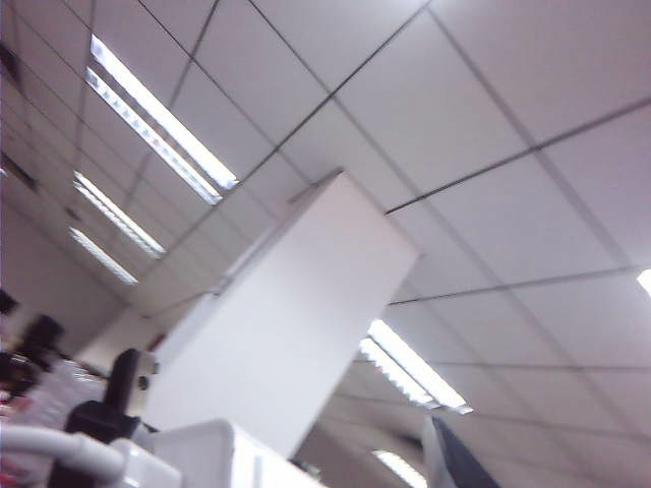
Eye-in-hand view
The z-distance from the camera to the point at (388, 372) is 335.5 cm.
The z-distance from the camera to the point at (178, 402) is 152.9 cm.
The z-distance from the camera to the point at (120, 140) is 314.5 cm.
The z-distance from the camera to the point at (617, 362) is 198.5 cm.
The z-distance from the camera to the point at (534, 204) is 164.4 cm.
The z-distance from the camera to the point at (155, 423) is 148.2 cm.
